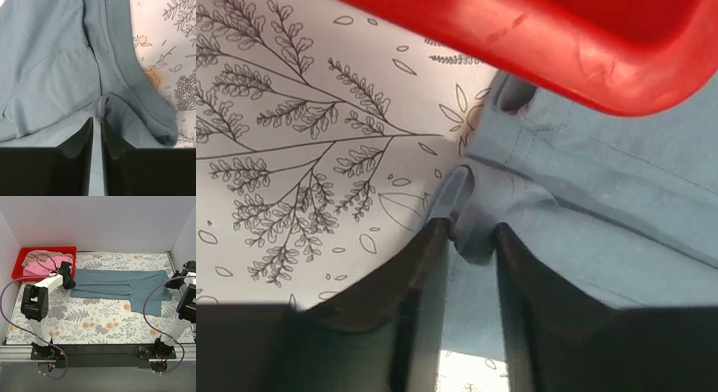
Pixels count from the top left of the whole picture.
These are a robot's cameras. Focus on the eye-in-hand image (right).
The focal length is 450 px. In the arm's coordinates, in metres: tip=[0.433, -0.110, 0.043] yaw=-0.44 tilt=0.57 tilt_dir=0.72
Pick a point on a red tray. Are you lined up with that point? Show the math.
Red tray: at (493, 11)
Going straight down, the gripper lands at: (468, 231)
Offset right in the image ≈ -0.010 m, after correcting for the viewing angle (in raw pixels, the point is right of the landing spot)
Offset up in the image ≈ 0.070 m
Image right, in the arm's axes = (cos(yaw), sin(yaw)) = (cos(-0.44), sin(-0.44)) = (0.905, -0.426)
Image up, in the arm's axes = (-sin(yaw), cos(yaw)) = (0.426, 0.905)
Move = offset right × image right + offset up × image up = -0.010 × (0.905, -0.426) + 0.070 × (0.426, 0.905) = (0.021, 0.068) m
Target = tip + move = (0.433, -0.110) + (0.021, 0.068) = (0.454, -0.042) m
Length of the move = √(0.021² + 0.068²) = 0.071 m
Lined up (within 0.02 m)? 0.071 ≥ 0.02, so no
